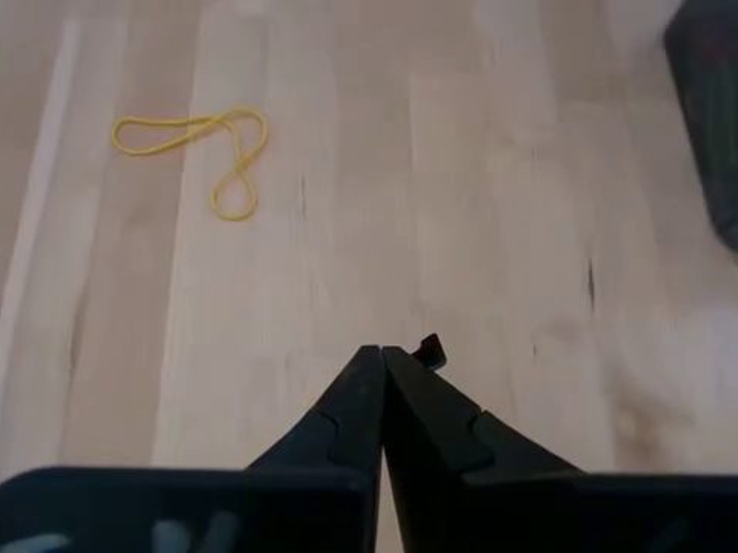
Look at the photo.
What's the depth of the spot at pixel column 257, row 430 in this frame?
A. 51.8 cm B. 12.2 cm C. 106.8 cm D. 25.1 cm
D
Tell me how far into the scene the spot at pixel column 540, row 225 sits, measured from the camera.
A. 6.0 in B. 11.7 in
B
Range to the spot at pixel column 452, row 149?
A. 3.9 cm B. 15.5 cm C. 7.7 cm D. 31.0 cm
D
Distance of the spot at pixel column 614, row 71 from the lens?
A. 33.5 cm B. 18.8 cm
A
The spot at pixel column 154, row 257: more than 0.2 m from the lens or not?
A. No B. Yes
B
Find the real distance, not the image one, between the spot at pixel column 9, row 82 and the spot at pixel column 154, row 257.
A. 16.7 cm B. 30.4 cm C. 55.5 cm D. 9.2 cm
A
